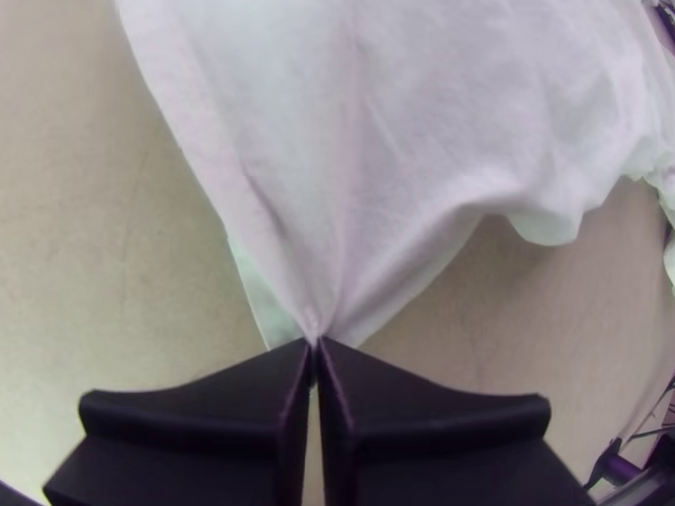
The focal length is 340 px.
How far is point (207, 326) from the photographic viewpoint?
0.354 feet

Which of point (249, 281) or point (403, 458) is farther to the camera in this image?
point (249, 281)

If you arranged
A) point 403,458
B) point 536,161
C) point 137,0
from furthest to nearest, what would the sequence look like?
point 536,161
point 137,0
point 403,458

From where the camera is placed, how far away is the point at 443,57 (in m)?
0.12

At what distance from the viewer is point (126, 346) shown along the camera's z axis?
100 mm

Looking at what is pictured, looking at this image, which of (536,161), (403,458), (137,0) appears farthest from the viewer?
(536,161)

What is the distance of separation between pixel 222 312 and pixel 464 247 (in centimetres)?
9.6

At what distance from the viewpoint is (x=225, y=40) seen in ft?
0.33

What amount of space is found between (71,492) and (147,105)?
0.374ft

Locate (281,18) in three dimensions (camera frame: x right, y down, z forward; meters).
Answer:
(-0.020, -0.089, 0.104)

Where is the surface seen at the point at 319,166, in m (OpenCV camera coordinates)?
(-0.006, -0.030, 0.112)

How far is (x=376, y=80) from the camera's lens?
115 mm

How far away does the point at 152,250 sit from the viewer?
3.96 inches

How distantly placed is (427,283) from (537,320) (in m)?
0.07

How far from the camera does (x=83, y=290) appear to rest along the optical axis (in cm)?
9.4

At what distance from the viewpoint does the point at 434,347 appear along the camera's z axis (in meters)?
0.13

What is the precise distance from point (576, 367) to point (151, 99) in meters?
0.26

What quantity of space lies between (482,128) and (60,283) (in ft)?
0.59

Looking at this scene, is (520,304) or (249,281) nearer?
(249,281)

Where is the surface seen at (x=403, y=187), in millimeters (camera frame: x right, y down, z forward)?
(25, -24, 121)

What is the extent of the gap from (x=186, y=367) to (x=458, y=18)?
0.19m

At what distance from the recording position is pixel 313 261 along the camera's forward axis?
11.3 centimetres
